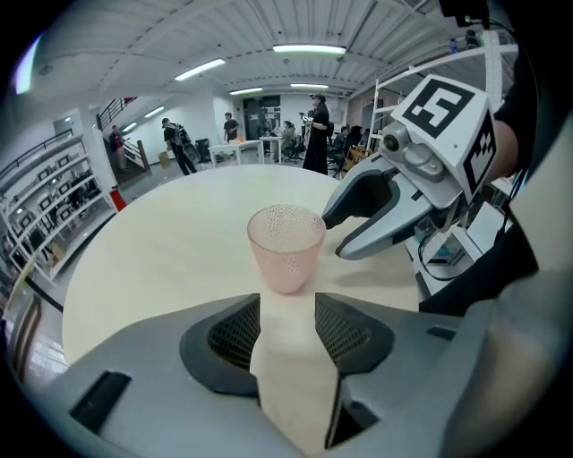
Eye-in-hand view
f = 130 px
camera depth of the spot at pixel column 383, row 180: 12.3 centimeters
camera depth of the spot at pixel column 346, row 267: 22.5 centimeters
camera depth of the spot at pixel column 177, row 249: 24.8 centimeters
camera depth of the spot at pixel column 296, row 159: 412.5 centimeters
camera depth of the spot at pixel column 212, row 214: 35.2 centimeters
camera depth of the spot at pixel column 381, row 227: 9.9 centimeters
